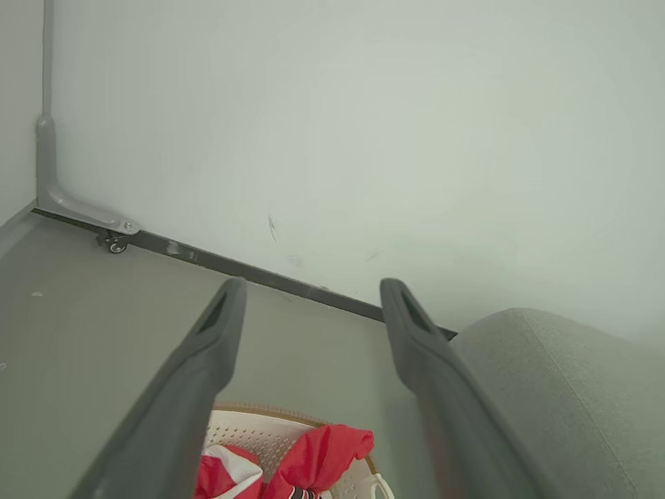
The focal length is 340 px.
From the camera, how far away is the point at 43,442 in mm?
433

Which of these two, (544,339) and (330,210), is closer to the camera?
(544,339)

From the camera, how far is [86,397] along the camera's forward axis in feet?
1.653

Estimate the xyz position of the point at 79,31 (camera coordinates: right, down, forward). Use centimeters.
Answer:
(-45.6, -39.5, 58.2)

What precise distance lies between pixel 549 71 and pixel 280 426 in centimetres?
80.4

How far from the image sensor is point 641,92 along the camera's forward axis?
2.245 ft

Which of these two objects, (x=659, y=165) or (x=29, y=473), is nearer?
(x=29, y=473)

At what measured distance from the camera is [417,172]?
2.513ft

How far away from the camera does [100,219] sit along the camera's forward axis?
2.345 ft

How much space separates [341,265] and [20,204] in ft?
2.326

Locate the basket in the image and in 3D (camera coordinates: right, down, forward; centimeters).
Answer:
(251, 429), at (-11.8, 26.2, 47.2)

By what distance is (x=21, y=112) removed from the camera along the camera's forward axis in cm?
56.7

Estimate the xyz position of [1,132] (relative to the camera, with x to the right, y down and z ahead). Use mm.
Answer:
(-560, -199, 533)

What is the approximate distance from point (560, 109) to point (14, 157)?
3.492 feet

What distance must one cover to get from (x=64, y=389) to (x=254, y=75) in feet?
2.096

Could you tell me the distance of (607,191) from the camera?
806mm

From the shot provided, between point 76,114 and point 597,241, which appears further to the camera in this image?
point 597,241

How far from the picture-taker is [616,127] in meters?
0.723
